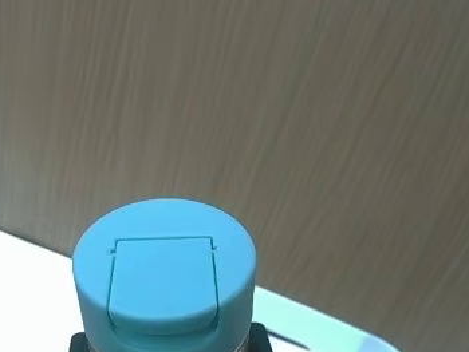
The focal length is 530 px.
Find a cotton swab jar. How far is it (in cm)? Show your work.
Position in the image: (164, 268)
Edge pixels: (86, 333), (249, 322)
Apparent span = sqrt((249 - 86)^2 + (333 - 322)^2) = 163 px
Actual span: about 3.9 cm
Depth = focal length * actual span / apparent span = 530 * 3.9 / 163 = 12.7 cm
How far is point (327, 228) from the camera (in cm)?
43.9
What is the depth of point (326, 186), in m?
0.423
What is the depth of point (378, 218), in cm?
42.2
